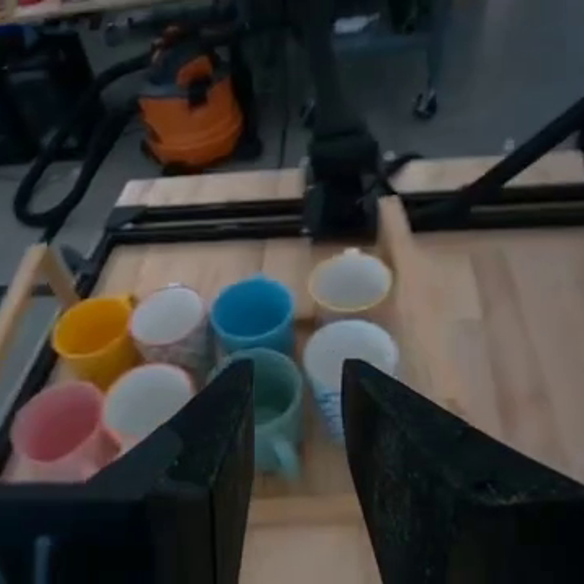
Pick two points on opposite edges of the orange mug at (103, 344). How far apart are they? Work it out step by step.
Actual size ~ 8.7 cm
Opposite edges: (54, 350), (132, 341)
Size in pixels = sqrt((132 - 54)**2 + (350 - 341)**2) = 79 px
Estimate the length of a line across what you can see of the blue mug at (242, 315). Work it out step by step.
Actual size ~ 8.5 cm
Opposite edges: (211, 315), (292, 315)
Size in pixels = 292 - 211 = 81 px
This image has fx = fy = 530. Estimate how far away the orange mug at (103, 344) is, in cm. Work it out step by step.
Depth = focal length * actual size / size in pixels = 530 * 8.7 / 79 = 58.4 cm
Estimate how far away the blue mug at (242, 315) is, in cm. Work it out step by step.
Depth = focal length * actual size / size in pixels = 530 * 8.5 / 81 = 55.6 cm
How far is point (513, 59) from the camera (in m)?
3.001
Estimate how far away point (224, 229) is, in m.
0.811
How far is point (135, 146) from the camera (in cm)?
306.1
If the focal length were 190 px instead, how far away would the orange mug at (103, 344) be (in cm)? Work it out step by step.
Depth = focal length * actual size / size in pixels = 190 * 8.7 / 79 = 20.9 cm
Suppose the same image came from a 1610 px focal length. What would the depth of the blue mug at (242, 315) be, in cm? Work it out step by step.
Depth = focal length * actual size / size in pixels = 1610 * 8.5 / 81 = 169.0 cm
